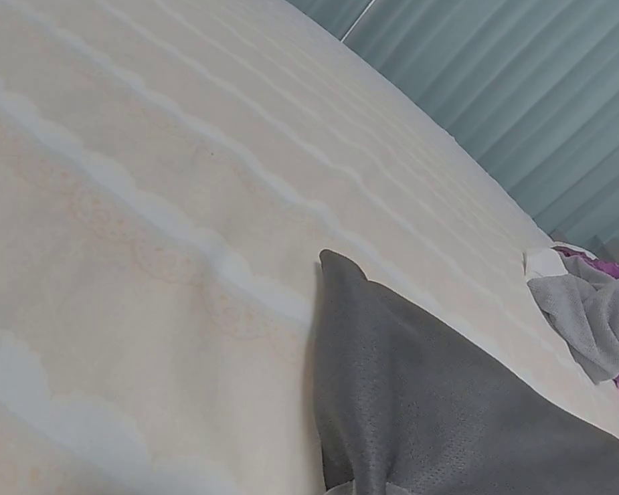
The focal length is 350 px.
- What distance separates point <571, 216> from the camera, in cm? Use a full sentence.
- In camera coordinates, point <571, 216> has a depth of 141.5 cm.
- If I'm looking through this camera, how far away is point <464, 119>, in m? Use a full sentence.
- The distance between the lens and point <464, 119> is 1.385 m.
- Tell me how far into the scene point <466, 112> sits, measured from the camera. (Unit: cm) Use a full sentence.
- The distance from the camera to point <466, 112> is 137.1 cm.
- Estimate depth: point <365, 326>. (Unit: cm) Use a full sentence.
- From the viewpoint of this photo, point <365, 326> is 12.9 cm away.
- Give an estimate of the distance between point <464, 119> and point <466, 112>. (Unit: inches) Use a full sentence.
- Point <464, 119> and point <466, 112> sit about 1.2 in from each other.
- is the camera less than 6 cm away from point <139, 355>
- No
